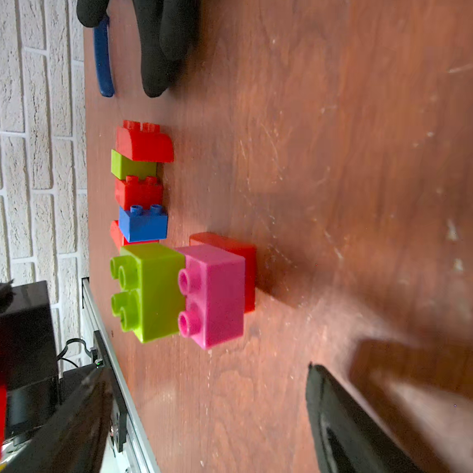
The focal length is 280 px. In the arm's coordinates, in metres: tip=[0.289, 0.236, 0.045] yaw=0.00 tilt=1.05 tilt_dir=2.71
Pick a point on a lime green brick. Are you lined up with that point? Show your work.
Lime green brick: pixel (150, 289)
Where the gripper would land if it went straight down: (290, 351)
Error right in the picture ≈ -0.027 m
Error up in the picture ≈ 0.025 m
Picture right, in the arm's axes = (cos(yaw), sin(yaw)) = (cos(0.00), sin(0.00)) = (1.000, 0.000)
Picture up, in the arm's axes = (-sin(yaw), cos(yaw)) = (0.000, 1.000)
Move = error right × picture right + error up × picture up = -0.027 × (1.000, 0.000) + 0.025 × (0.000, 1.000) = (-0.027, 0.025) m
New position = tip + move = (0.289, 0.236) + (-0.027, 0.025) = (0.262, 0.261) m
Distance to move = √((-0.027)² + 0.025²) = 0.037 m
Lined up (within 0.02 m)? 0.037 ≥ 0.02, so no
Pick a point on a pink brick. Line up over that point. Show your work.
Pink brick: pixel (214, 294)
Where the gripper would land if it went straight down: (290, 351)
Error right in the picture ≈ -0.009 m
Error up in the picture ≈ 0.025 m
Picture right, in the arm's axes = (cos(yaw), sin(yaw)) = (cos(0.00), sin(0.00)) = (1.000, 0.000)
Picture up, in the arm's axes = (-sin(yaw), cos(yaw)) = (0.000, 1.000)
Move = error right × picture right + error up × picture up = -0.009 × (1.000, 0.000) + 0.025 × (0.000, 1.000) = (-0.009, 0.025) m
New position = tip + move = (0.289, 0.236) + (-0.009, 0.025) = (0.280, 0.261) m
Distance to move = √((-0.009)² + 0.025²) = 0.027 m
Already lined up (within 0.02 m)? 0.027 ≥ 0.02, so no
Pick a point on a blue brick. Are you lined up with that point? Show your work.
Blue brick: pixel (144, 224)
Where the gripper would land if it went straight down: (290, 351)
Error right in the picture ≈ -0.132 m
Error up in the picture ≈ 0.039 m
Picture right, in the arm's axes = (cos(yaw), sin(yaw)) = (cos(0.00), sin(0.00)) = (1.000, 0.000)
Picture up, in the arm's axes = (-sin(yaw), cos(yaw)) = (0.000, 1.000)
Move = error right × picture right + error up × picture up = -0.132 × (1.000, 0.000) + 0.039 × (0.000, 1.000) = (-0.132, 0.039) m
New position = tip + move = (0.289, 0.236) + (-0.132, 0.039) = (0.157, 0.275) m
Distance to move = √((-0.132)² + 0.039²) = 0.138 m
Lined up (within 0.02 m)? 0.138 ≥ 0.02, so no
